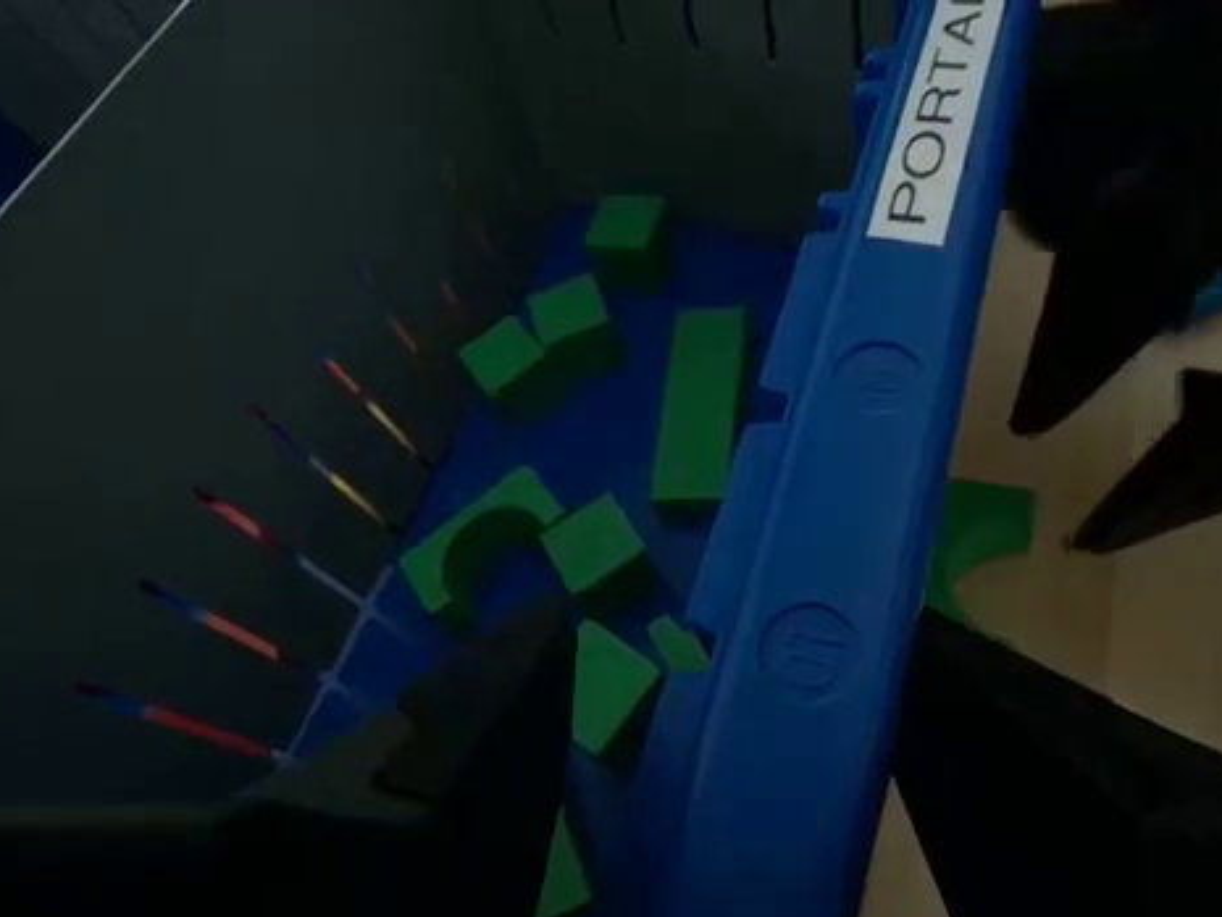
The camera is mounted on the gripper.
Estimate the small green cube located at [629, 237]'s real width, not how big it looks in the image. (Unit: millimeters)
Best guess: 31 mm.
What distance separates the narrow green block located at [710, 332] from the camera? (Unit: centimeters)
It's 30.0 cm away.
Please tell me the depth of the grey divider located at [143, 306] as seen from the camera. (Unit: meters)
Roughly 0.210 m.
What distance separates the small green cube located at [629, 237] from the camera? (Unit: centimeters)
Around 31.9 cm.
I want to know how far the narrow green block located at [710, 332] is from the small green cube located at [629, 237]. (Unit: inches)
Best guess: 2.1 in.
